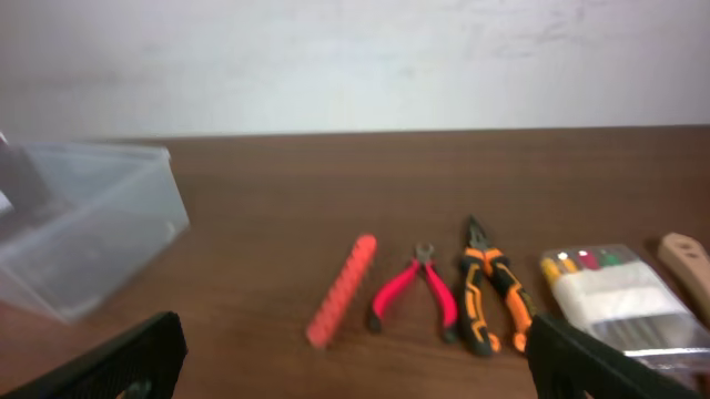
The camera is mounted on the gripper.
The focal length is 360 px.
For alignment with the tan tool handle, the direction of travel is right.
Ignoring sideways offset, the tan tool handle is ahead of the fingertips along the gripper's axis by 18 cm.
